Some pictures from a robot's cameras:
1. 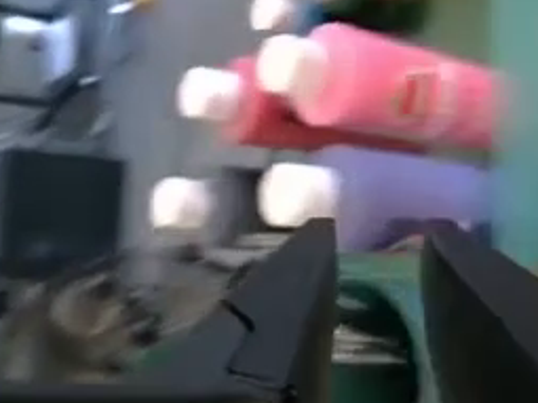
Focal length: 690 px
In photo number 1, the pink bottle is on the right.
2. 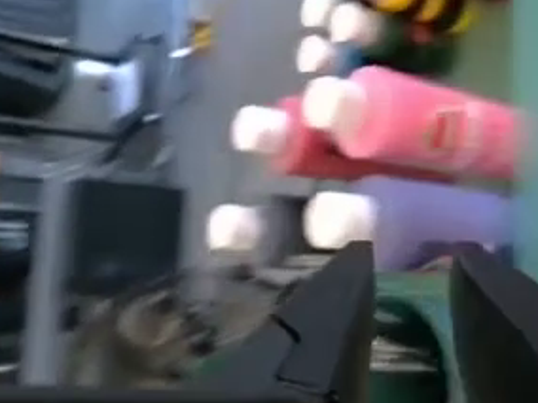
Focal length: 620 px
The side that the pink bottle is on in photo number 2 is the right.
